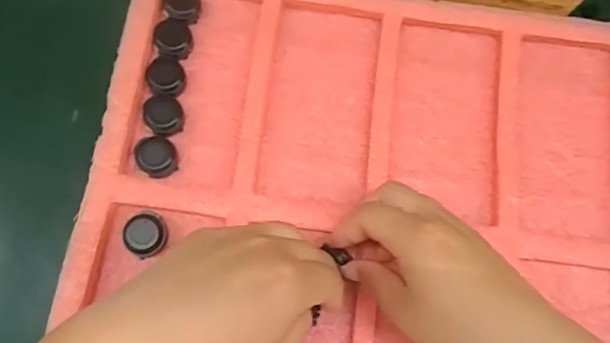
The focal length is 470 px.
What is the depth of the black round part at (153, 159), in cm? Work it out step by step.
Opposite edges: (134, 156), (178, 156)
True span ≈ 3.2 cm
Span in pixels = 178 - 134 = 44 px
Depth = focal length * true span / span in pixels = 470 * 3.2 / 44 = 34.2 cm
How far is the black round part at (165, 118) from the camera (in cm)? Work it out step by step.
Opposite edges: (142, 114), (184, 114)
True span ≈ 3.1 cm
Span in pixels = 184 - 142 = 42 px
Depth = focal length * true span / span in pixels = 470 * 3.1 / 42 = 34.7 cm
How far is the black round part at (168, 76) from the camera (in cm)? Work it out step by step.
Opposite edges: (145, 76), (186, 76)
True span ≈ 3.1 cm
Span in pixels = 186 - 145 = 41 px
Depth = focal length * true span / span in pixels = 470 * 3.1 / 41 = 35.5 cm
